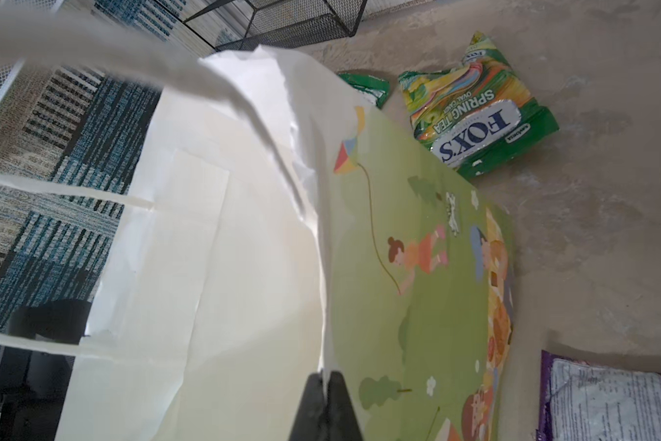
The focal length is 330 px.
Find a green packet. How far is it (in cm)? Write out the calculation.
Pixel: (478, 117)
Edge pixels: (450, 69), (504, 161)
Apparent size = sqrt((504 - 450)^2 + (161 - 69)^2) = 107 px
Actual size: about 11.0 cm
Distance from the camera = focal length * actual size / apparent size = 330 * 11.0 / 107 = 33.9 cm
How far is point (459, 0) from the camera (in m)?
0.464
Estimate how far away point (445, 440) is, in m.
0.156
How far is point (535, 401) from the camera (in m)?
0.257
